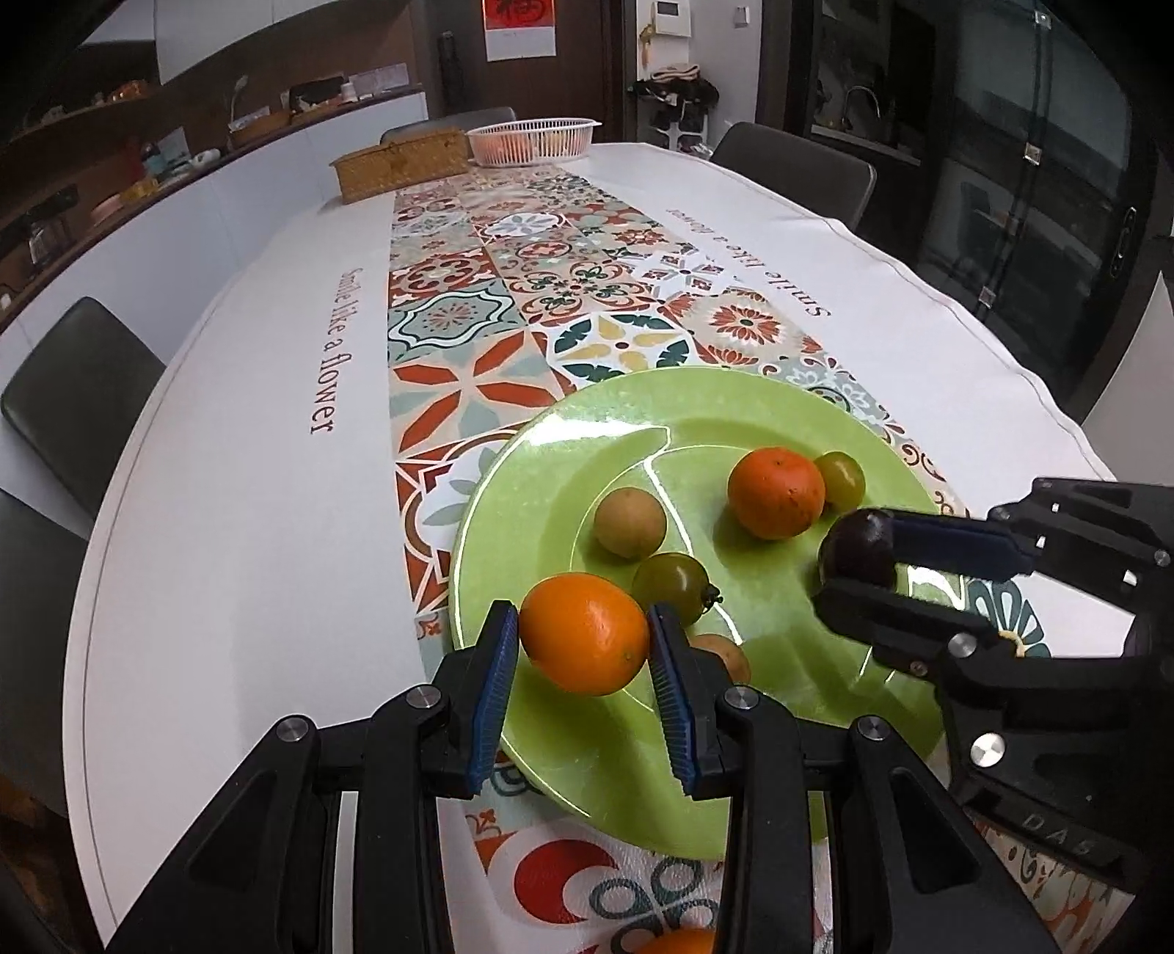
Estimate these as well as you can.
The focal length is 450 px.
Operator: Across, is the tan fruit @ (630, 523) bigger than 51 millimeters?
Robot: no
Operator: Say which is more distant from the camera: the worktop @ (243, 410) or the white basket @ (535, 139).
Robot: the white basket
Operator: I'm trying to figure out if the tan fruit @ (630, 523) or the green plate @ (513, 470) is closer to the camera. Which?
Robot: I'd say the tan fruit.
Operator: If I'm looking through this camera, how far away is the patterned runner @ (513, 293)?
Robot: Somewhere near 32.6 centimeters.
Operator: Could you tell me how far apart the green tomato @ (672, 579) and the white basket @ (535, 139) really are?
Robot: Just about 86.4 centimeters.
